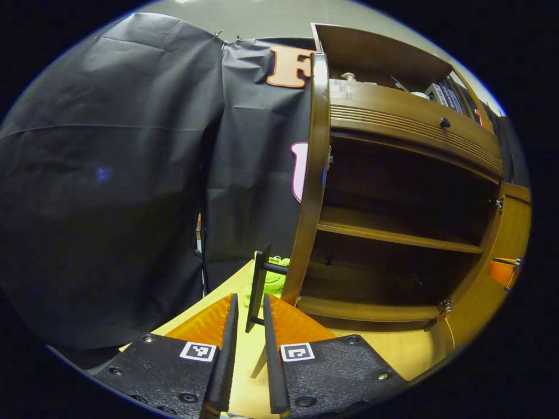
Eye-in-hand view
how far away is the point at (x=275, y=282) from the camera in this shot
Measure in cm. Leave out the unit.
53.0
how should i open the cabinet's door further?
pull it by the black handle, gently.
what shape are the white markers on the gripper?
they're roughly square.
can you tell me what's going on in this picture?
a gripper with two black and orange fingers points toward a wooden cabinet with empty shelves, next to a wall covered in black sheeting.
The spot at (x=176, y=156) to the spot at (x=245, y=265), how far in cm? Leave out the unit.
62.2
does the spot at (x=176, y=156) sit further than 20 cm away from the lens
Yes.
Now find how far the point at (x=275, y=282) is from the spot at (x=217, y=163). Measure in cm. Leave out the unit.
51.0
